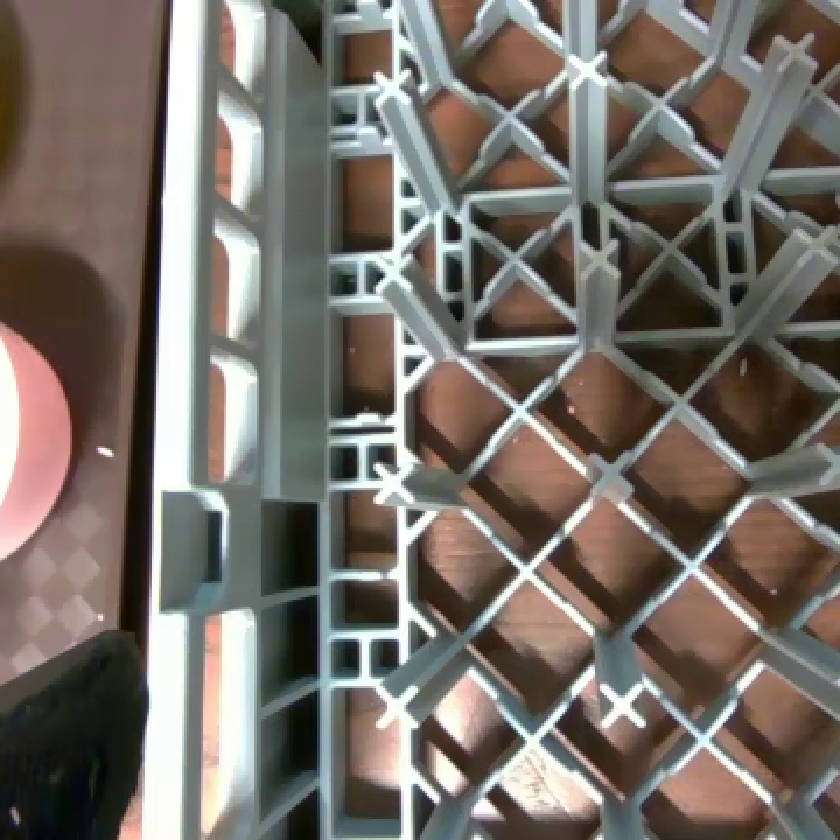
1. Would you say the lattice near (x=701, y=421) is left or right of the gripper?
right
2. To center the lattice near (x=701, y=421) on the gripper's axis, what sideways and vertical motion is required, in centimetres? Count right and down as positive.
(6.6, 3.7)
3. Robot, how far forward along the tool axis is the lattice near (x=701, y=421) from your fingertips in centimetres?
16.1
